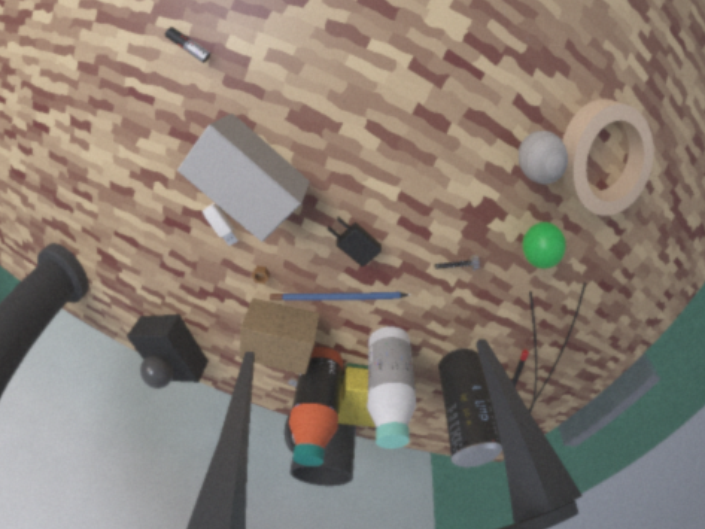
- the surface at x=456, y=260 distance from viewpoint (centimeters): 31.6
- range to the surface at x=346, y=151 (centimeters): 26.1
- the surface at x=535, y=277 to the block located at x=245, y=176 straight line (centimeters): 30.1
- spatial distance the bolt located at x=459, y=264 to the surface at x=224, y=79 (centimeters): 26.2
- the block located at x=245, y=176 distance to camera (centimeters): 22.3
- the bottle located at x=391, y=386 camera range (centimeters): 30.1
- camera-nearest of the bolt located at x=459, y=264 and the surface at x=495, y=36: surface at x=495, y=36
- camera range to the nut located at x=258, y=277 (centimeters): 33.0
